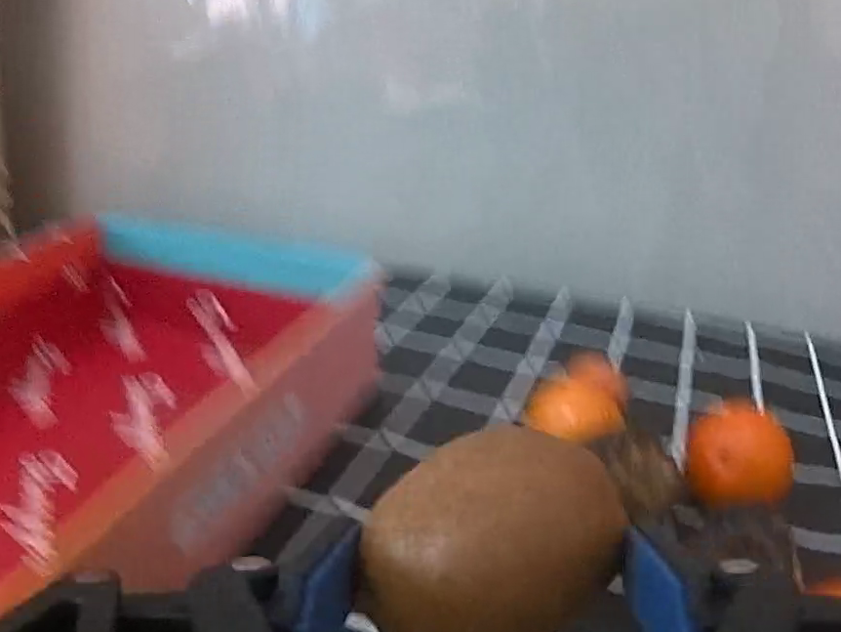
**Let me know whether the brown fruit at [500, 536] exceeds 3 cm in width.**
yes

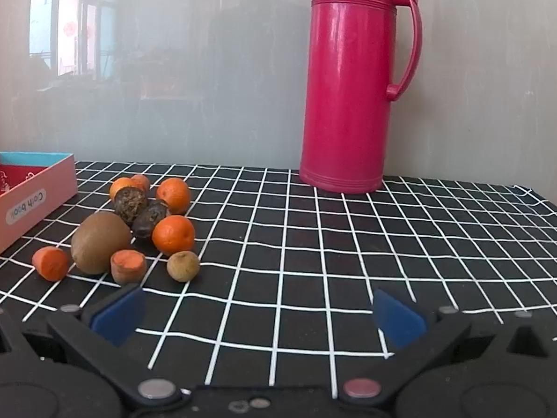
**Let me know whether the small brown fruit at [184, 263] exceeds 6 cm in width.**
no

